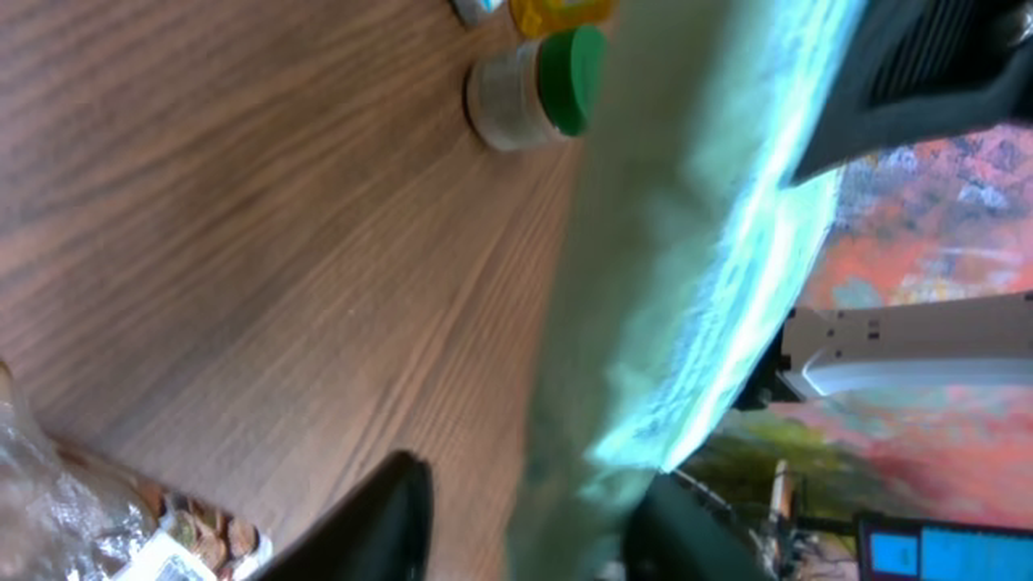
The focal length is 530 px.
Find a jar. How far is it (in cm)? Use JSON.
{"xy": [533, 86], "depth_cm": 32.3}
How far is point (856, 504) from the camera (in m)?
1.485
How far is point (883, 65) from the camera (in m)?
0.077
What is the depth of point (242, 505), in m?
0.233
